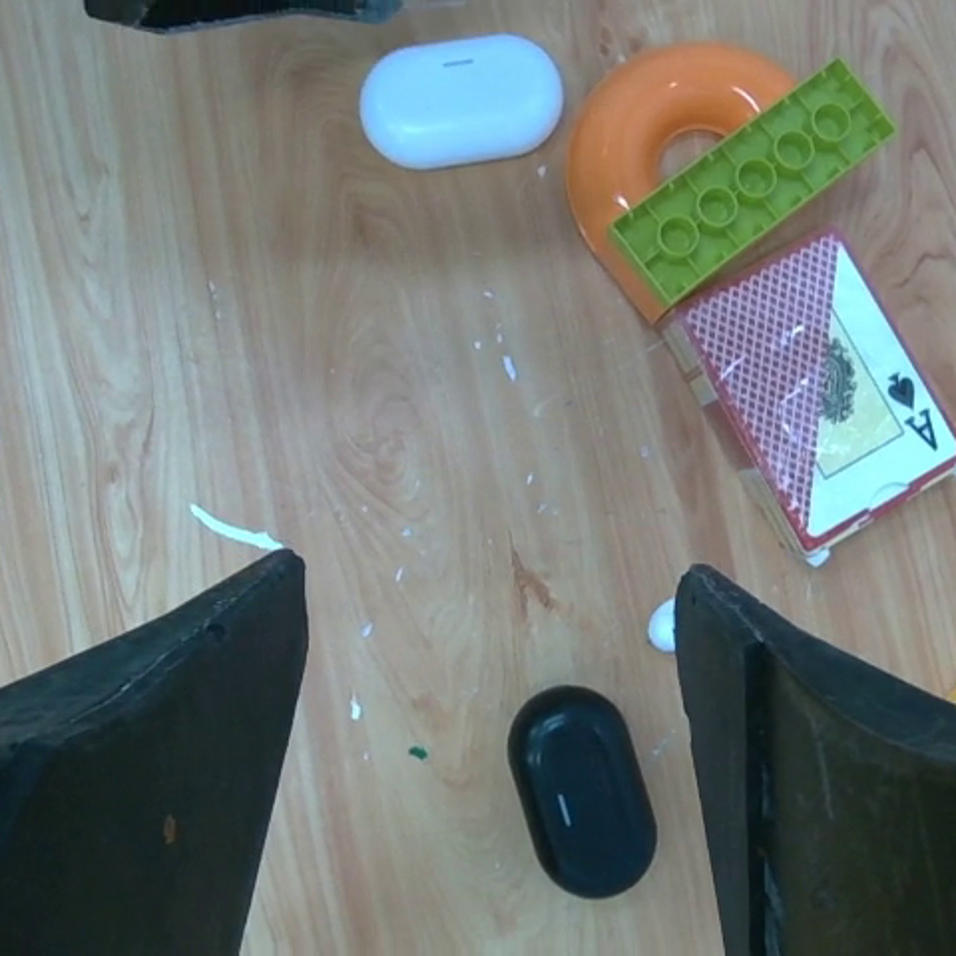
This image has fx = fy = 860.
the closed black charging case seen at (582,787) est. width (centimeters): 4
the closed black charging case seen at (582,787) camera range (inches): 10
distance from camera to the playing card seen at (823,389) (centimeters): 28
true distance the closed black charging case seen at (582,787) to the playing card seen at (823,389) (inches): 6
